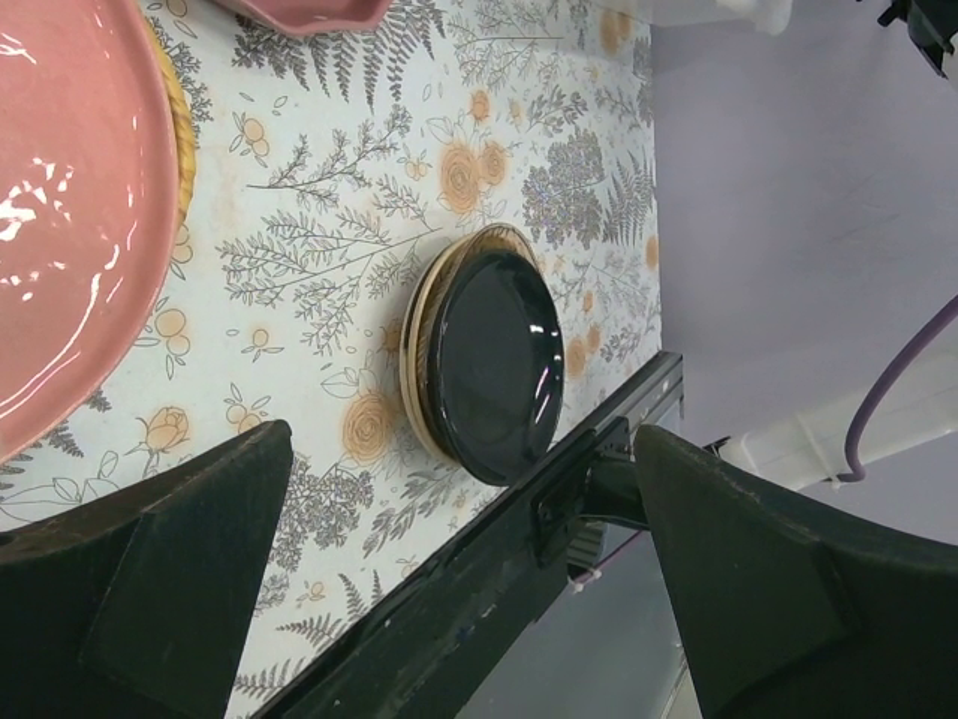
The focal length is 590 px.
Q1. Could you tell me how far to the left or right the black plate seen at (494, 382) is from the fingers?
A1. right by 0.7 inches

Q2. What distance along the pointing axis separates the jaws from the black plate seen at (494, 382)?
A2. roughly 6.1 inches

